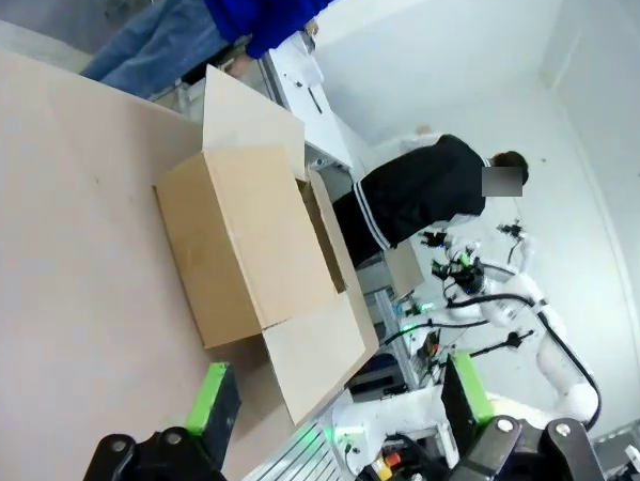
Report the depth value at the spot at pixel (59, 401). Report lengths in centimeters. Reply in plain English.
Its depth is about 28.4 centimeters.
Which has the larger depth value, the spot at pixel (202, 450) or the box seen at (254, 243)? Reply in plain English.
That's the box seen at (254, 243).
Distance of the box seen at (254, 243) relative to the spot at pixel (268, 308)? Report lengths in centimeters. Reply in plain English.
Roughly 8.9 centimeters in a straight line.
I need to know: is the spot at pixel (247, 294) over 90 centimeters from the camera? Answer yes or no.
No.
